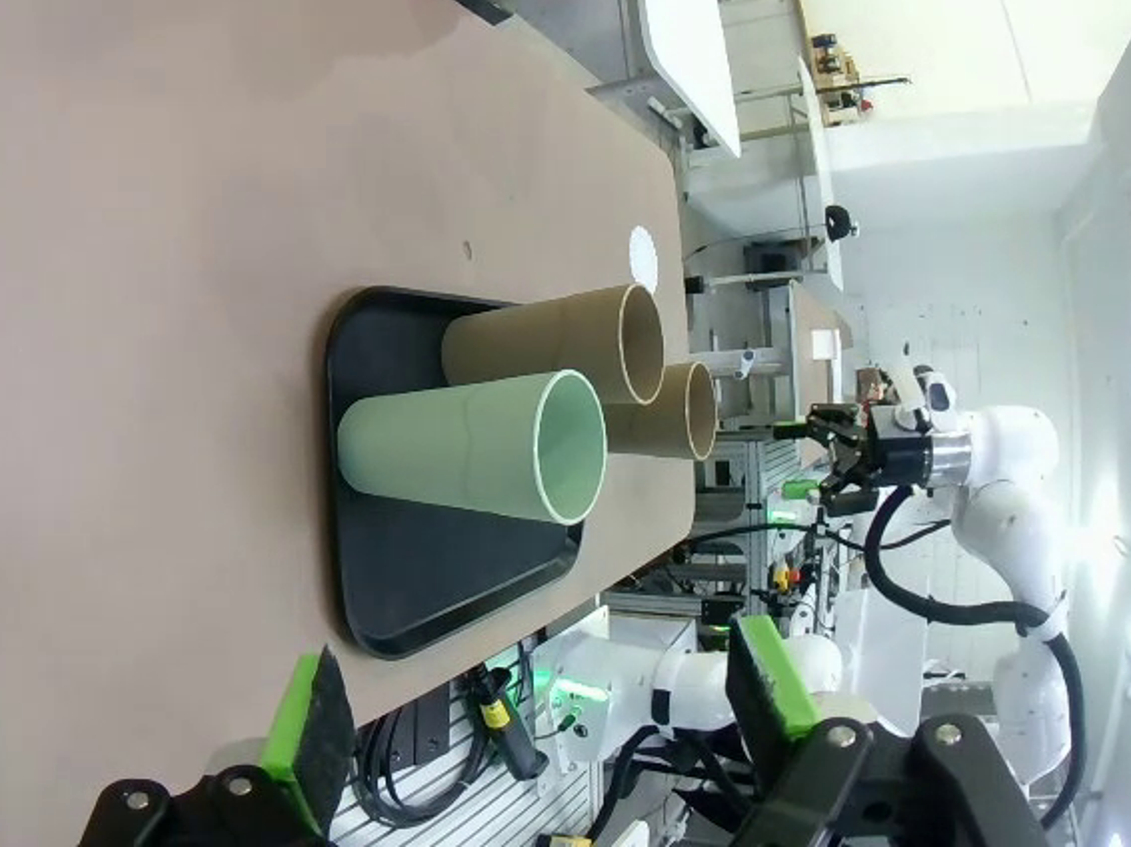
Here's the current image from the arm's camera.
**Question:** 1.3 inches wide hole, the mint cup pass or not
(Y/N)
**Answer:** N

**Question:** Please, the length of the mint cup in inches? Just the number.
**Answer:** 6.7

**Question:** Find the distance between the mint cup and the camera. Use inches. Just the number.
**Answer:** 14.8

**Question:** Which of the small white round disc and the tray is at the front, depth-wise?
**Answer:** tray

